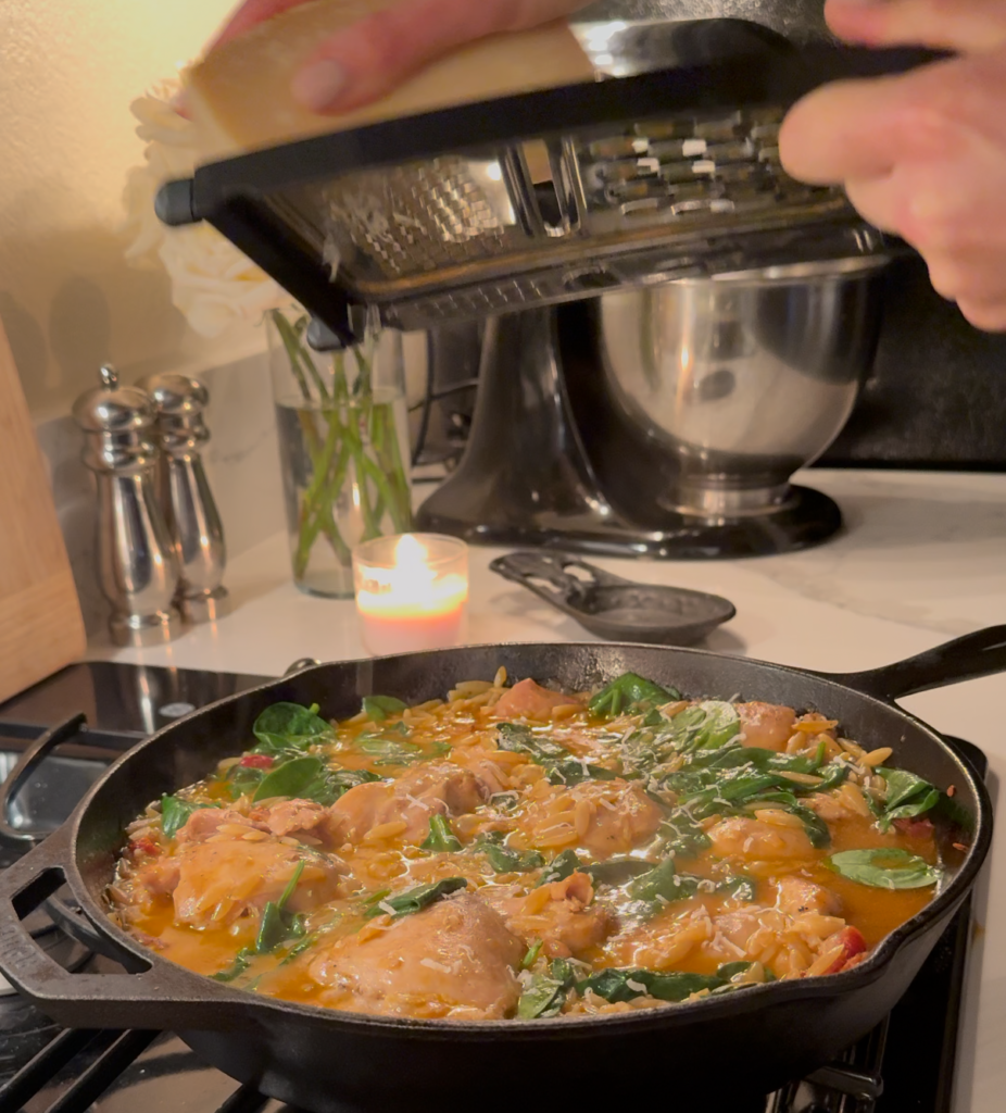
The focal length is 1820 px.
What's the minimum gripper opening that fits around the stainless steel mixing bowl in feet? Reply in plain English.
Around 0.7 ft, I'd say.
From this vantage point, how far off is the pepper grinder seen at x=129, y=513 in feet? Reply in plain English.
Somewhere near 4.0 ft.
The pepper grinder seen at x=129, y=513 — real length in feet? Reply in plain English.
Roughly 0.6 ft.
